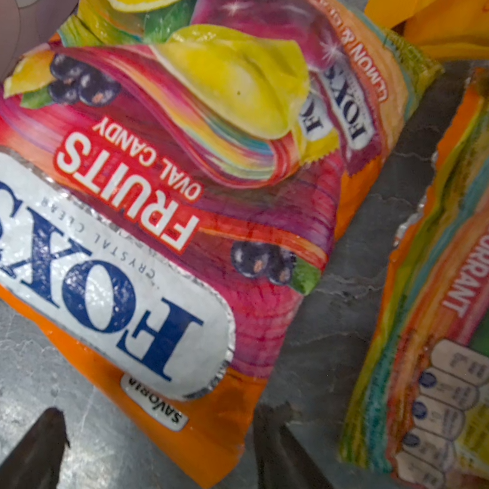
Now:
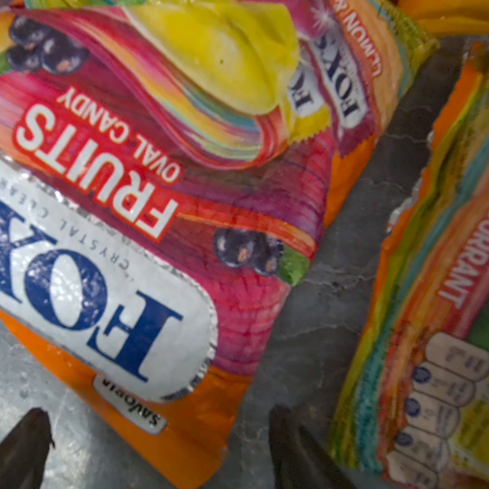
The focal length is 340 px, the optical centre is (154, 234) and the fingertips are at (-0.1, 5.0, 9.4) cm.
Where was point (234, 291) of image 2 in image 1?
[250, 299]
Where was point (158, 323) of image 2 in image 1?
[181, 328]
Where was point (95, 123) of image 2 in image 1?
[126, 148]
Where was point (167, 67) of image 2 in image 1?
[190, 98]
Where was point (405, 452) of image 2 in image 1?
[413, 453]
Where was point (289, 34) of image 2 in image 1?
[300, 67]
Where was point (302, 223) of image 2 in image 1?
[314, 236]
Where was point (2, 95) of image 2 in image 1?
[45, 124]
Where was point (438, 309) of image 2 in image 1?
[442, 318]
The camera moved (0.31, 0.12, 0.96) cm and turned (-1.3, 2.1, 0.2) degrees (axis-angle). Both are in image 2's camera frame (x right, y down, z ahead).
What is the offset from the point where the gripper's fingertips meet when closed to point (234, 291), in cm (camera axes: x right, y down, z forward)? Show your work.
Same point in image 1: (250, 299)
Lens distortion: small
With the camera's turn undone = (250, 299) rotated by (1.3, -2.1, -0.2) degrees = (237, 290)
Disparity in x = 237 − 234 = 3 px, too small to triangulate
Depth by eye ≈ 9.0 cm
Right of the camera = (x − centre x) × depth / focal length = (234 − 154) × 9.0 / 340 = 2.1 cm
Down from the camera = (y − centre y) × depth / focal length = (291 − 234) × 9.0 / 340 = 1.5 cm
Offset = (right, down, depth) − fingertips = (2.1, 1.5, 9.0) − (-0.1, 5.0, 9.4) = (2.2, -3.5, -0.4) cm
Between the fingers? no
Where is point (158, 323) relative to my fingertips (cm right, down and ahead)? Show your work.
Same point in image 1: (181, 328)
Lens distortion: small
With the camera's turn undone = (181, 328) rotated by (1.3, -2.1, -0.2) degrees = (169, 319)
Disparity in x = 169 − 158 = 11 px
Pixels from centre = 169 − 154 = 15 px
Depth = (focal length × move right − pixels from centre × move ahead) / disparity = (340 × 0.31 − 15 × 0.96) / 11 = (105.4 − 14.4) / 11 = 91 / 11 = 8.3 cm
Right of the camera ≈ 0.1 cm
Down from the camera ≈ 2.0 cm
Offset = (right, down, depth) − fingertips = (0.1, 2.0, 8.3) − (-0.1, 5.0, 9.4) = (0.2, -3.0, -1.1) cm
Between the fingers? no
